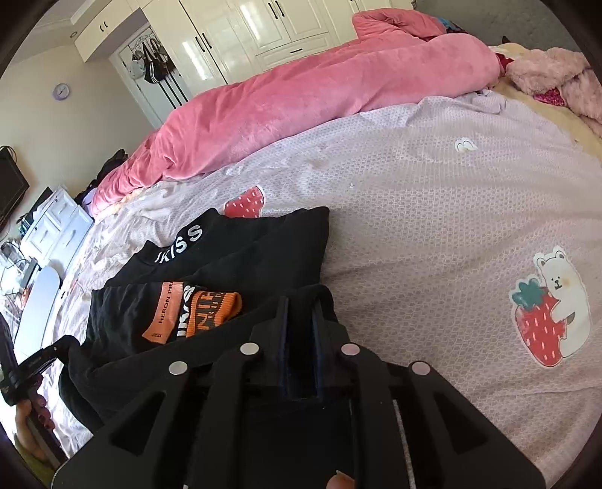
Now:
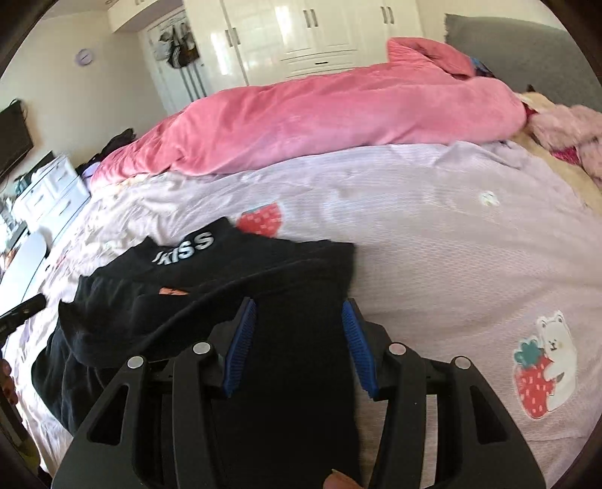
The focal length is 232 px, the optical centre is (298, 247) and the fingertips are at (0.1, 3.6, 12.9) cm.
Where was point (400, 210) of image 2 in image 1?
[372, 170]
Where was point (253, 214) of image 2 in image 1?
[236, 201]
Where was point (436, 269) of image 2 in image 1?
[414, 219]
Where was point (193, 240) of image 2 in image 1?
[185, 234]
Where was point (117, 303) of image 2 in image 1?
[125, 306]
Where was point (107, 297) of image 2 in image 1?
[117, 303]
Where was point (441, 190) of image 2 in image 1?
[414, 144]
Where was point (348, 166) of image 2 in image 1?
[322, 140]
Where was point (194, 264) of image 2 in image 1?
[190, 256]
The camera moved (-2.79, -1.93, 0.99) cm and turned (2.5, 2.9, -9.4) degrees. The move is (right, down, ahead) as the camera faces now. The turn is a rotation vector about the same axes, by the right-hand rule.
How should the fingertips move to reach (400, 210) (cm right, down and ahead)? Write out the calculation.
In image 1: (372, 170)
Lens distortion: small
With the camera's turn undone = (372, 170) rotated by (-2.5, -2.9, 9.4) degrees = (369, 194)
Shift in x = 369 − 400 = -31 px
Pixels from centre = 369 − 298 = 71 px
Depth = (focal length × move right − pixels from centre × move ahead) / shift = (232 × (-2.79) − 71 × 0.99) / (-31) = (-647.28 − 70.29) / (-31) = -717.57 / (-31) = 23.1 cm
Right of the camera ≈ 11.0 cm
Down from the camera ≈ -4.0 cm
Offset = (right, down, depth) − fingertips = (11.0, -4.0, 23.1) − (0.1, 3.6, 12.9) = (10.9, -7.6, 10.2) cm
Would the fingertips close on that exact spot? no
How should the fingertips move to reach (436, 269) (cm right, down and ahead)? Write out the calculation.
In image 1: (414, 219)
Lens distortion: too large to triangulate
Depth ≈ 17.0 cm
Right of the camera ≈ 11.6 cm
Down from the camera ≈ 1.9 cm
Offset = (right, down, depth) − fingertips = (11.6, 1.9, 17.0) − (0.1, 3.6, 12.9) = (11.5, -1.7, 4.1) cm
Would the fingertips close on that exact spot? no
